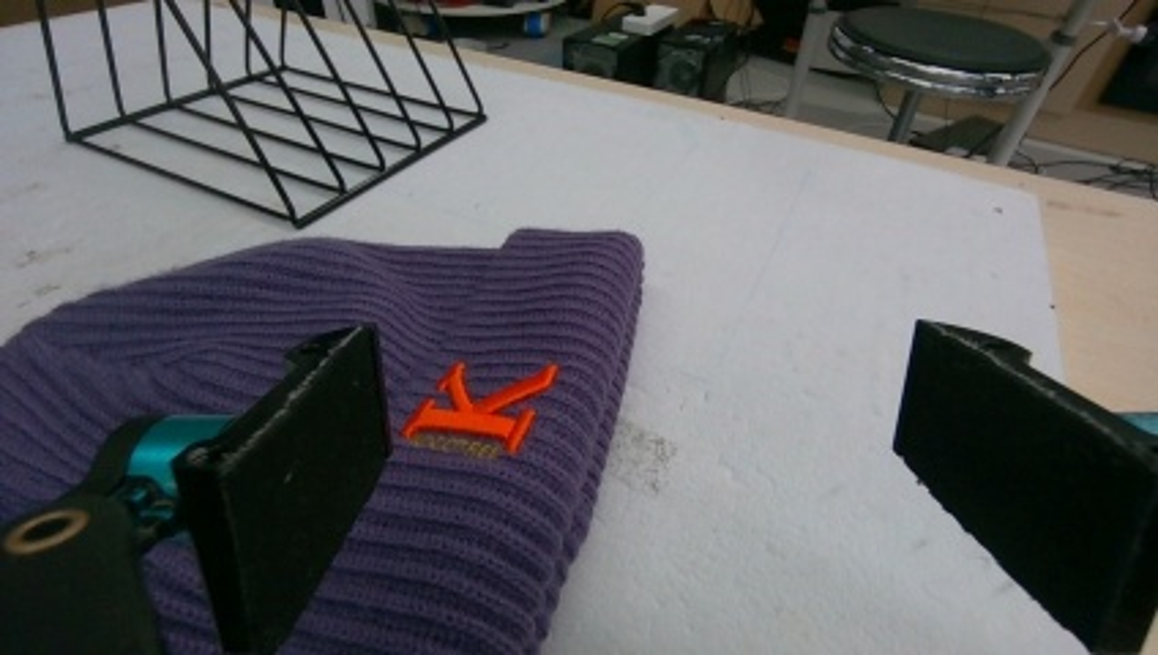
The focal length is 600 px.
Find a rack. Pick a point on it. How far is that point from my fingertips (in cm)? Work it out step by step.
Where the fingertips would meet: pixel (625, 361), depth ≈ 11.2 cm
Rack: pixel (282, 135), depth ≈ 36.7 cm
Ahead = object depth - fingertip depth = 36.7 - 11.2 = 25.5 cm
Right of the fingertips ≈ -19.3 cm
Down from the fingertips ≈ -12.6 cm
Straight-line distance = √(ahead² + right² + down²) = √(25.5² + (-19.3)² + (-12.6)²) = 34.4 cm
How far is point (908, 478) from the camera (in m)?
0.192
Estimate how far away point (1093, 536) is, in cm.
6.6
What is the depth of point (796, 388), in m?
0.220
